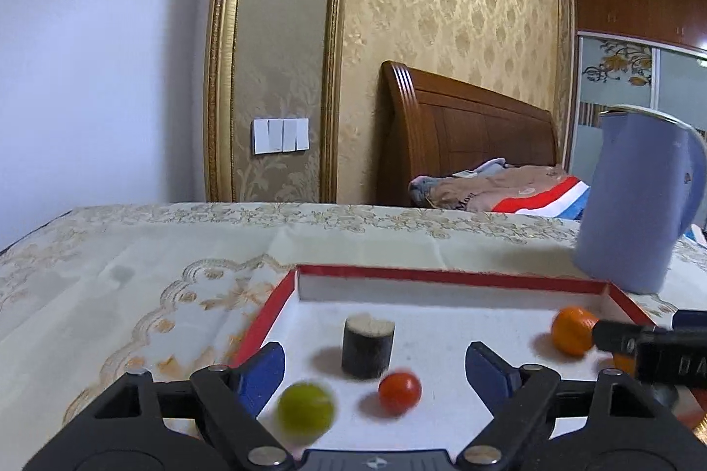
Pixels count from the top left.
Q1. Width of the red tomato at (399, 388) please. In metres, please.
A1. About 0.026 metres.

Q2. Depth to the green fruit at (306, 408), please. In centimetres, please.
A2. About 17.3 centimetres.

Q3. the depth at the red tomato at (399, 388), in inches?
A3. About 8.0 inches.

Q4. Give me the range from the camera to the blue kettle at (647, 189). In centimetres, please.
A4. About 35.0 centimetres.

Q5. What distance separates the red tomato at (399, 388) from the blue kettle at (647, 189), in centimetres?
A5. About 38.3 centimetres.

